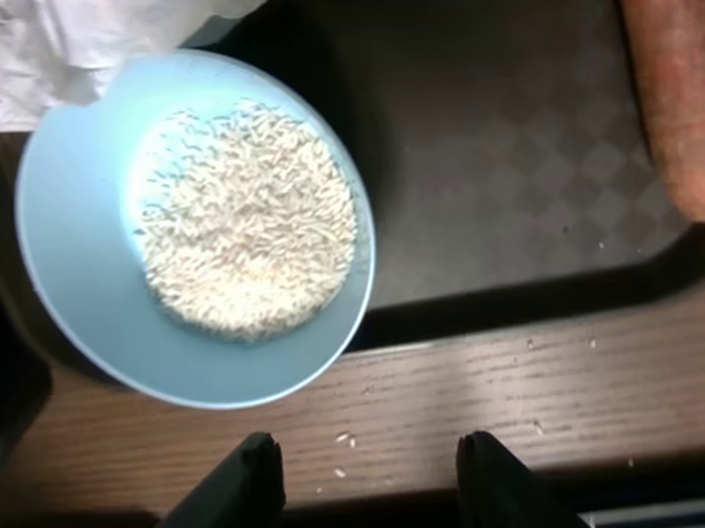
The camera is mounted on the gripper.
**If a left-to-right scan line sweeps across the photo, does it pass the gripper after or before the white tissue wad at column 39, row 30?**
after

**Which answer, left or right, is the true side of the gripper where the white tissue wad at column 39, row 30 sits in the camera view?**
left

